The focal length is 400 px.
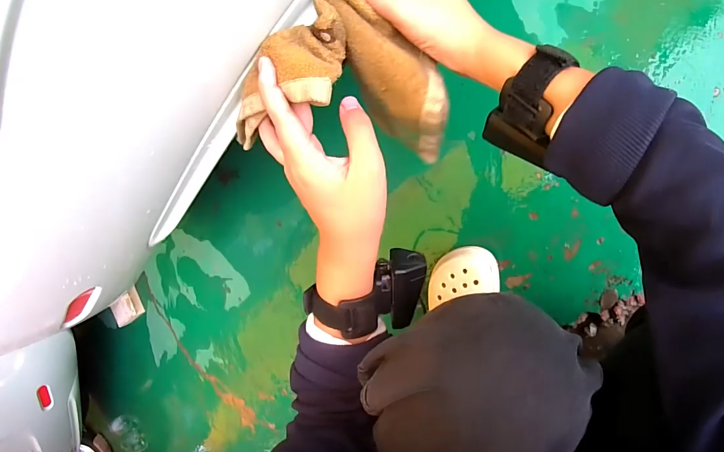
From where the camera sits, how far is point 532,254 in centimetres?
53.8

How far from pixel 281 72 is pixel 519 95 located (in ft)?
0.483

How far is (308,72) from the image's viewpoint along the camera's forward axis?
228 millimetres

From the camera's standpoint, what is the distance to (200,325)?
901 mm

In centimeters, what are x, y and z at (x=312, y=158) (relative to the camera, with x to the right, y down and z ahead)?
(-3.2, -4.4, 25.4)

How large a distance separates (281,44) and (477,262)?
0.386 metres

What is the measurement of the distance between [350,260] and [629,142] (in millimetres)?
201

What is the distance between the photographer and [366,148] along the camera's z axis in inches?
10.37

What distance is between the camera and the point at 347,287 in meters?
0.298

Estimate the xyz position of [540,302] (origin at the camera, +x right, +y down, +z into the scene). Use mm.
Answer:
(260, 108, 534)

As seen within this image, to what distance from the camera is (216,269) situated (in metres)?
0.831

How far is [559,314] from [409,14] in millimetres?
471

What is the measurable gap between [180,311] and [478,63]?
93.2cm

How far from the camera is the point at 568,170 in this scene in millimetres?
206

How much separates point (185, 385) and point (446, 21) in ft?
3.842

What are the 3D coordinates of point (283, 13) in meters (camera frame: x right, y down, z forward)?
(-0.055, -0.147, 0.243)

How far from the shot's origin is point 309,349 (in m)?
0.319

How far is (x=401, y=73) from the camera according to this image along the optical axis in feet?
0.858
